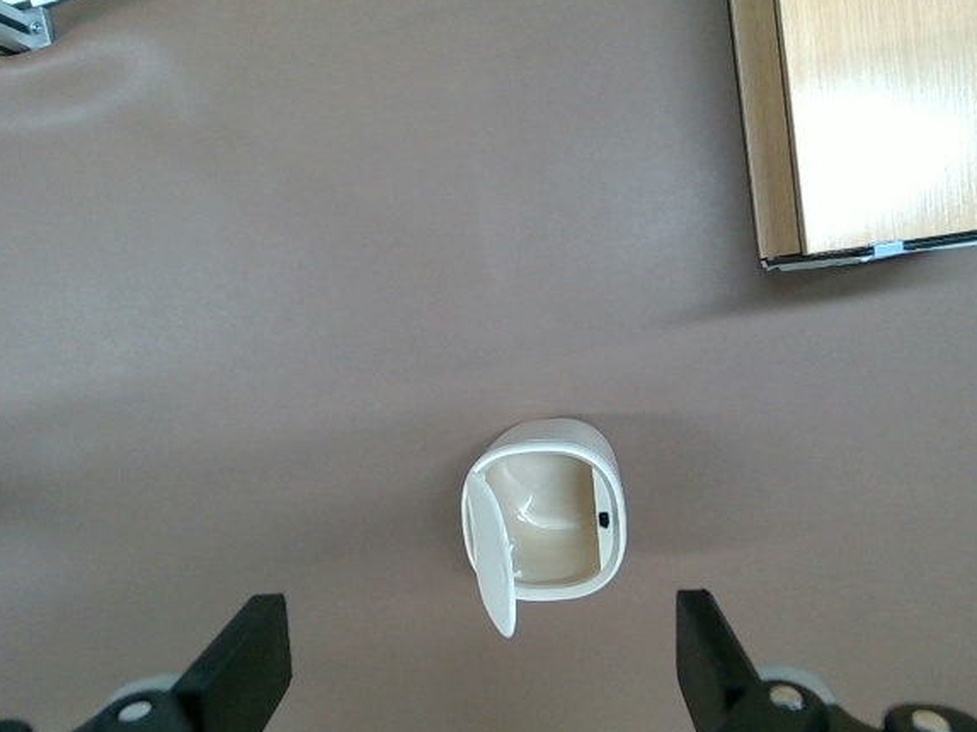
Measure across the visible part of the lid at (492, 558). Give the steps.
Actual size ≈ 11.9 cm
Edge pixels: (482, 479), (502, 634)
Apparent size = sqrt((502 - 482)^2 + (634 - 479)^2) = 156 px
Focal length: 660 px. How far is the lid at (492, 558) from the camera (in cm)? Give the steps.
Depth = focal length * actual size / apparent size = 660 * 11.9 / 156 = 50.3 cm
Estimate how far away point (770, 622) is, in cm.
65.5
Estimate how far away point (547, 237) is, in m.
0.64
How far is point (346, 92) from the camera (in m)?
0.65
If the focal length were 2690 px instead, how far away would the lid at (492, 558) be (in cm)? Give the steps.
Depth = focal length * actual size / apparent size = 2690 * 11.9 / 156 = 205.2 cm
